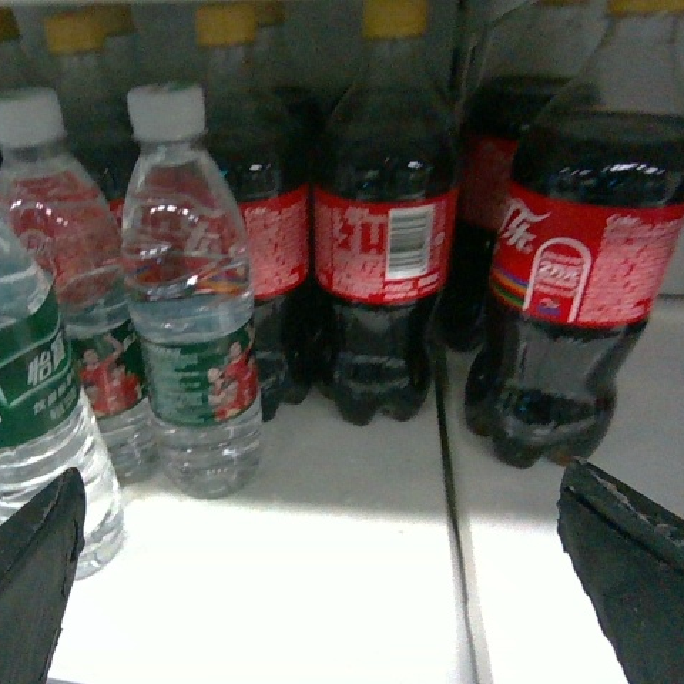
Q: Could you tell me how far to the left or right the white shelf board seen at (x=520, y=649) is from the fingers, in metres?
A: Right 0.102 m
